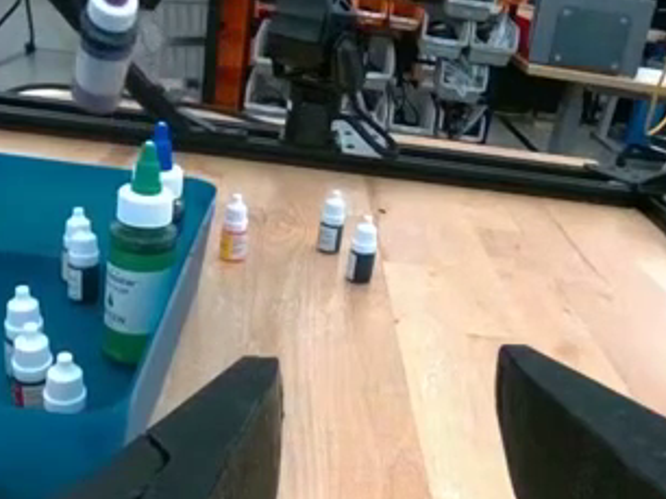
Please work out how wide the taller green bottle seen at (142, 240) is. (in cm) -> 3.1
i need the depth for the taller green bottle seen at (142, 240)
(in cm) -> 34.7
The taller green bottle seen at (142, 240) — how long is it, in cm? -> 11.2
